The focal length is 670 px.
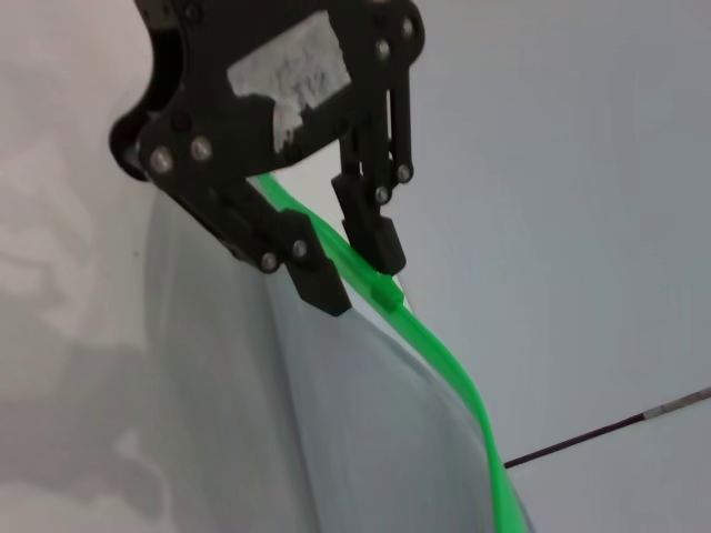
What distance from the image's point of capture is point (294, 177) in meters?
0.47

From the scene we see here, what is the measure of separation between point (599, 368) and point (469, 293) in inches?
4.00

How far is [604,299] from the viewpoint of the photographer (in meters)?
0.42

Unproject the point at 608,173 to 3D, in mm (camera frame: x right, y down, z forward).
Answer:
(151, -58, 418)

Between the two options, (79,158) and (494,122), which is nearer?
(79,158)

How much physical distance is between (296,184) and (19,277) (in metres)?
0.21

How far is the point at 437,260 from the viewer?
1.614 feet

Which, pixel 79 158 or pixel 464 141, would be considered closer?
pixel 79 158

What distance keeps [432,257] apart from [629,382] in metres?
0.16

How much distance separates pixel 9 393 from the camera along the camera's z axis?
0.875ft

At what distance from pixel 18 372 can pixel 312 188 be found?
0.24m

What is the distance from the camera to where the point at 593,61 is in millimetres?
424

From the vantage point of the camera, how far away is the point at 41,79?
345 mm

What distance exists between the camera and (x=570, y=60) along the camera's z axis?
0.43m

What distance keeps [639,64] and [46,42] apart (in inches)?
13.19

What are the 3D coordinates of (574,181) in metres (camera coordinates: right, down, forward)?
(0.135, -0.055, 0.432)

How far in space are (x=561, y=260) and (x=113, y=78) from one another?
0.955ft

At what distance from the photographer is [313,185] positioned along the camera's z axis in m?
0.47

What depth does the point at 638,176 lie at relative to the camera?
40.7 cm

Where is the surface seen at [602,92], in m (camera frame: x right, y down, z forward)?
(0.149, -0.109, 0.421)
